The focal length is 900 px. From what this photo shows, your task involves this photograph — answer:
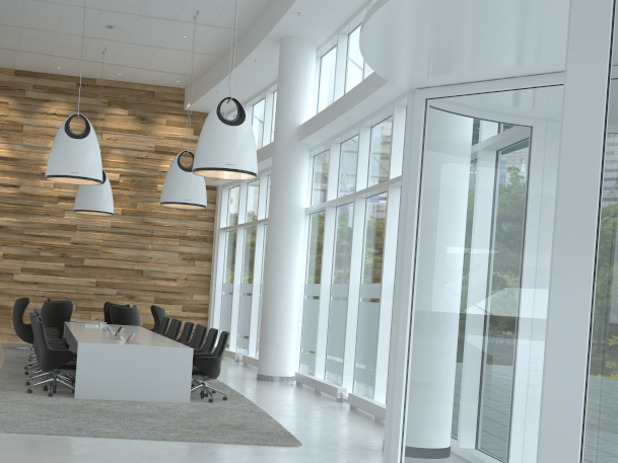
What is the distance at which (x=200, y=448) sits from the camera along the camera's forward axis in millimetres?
8338

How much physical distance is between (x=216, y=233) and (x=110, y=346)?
1166 cm

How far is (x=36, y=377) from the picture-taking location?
486 inches

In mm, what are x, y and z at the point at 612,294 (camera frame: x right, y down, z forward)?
(1264, 267, 3831)

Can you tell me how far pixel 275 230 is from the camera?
1610 centimetres

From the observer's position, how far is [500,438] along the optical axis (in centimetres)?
630

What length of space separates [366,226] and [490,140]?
7.28m

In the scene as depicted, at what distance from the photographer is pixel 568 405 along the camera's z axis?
3.85 meters

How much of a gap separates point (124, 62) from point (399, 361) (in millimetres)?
15746

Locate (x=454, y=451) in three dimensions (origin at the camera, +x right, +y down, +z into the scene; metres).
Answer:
(1.06, 1.60, 6.50)

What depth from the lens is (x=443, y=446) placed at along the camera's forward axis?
656cm

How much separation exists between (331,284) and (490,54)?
31.8ft

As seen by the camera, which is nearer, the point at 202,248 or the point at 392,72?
the point at 392,72

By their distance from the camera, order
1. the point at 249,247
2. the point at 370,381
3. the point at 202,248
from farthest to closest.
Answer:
1. the point at 202,248
2. the point at 249,247
3. the point at 370,381

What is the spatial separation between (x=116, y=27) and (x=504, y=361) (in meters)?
13.9

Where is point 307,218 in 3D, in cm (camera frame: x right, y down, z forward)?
(-2, -24, 1706)

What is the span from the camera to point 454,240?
22.0 ft

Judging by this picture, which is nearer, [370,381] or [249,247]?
[370,381]

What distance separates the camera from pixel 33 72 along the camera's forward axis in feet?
73.3

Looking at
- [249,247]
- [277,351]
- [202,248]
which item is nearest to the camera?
[277,351]

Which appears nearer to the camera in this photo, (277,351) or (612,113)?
(612,113)

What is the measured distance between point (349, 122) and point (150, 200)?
987cm

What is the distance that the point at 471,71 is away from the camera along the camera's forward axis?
21.1 ft
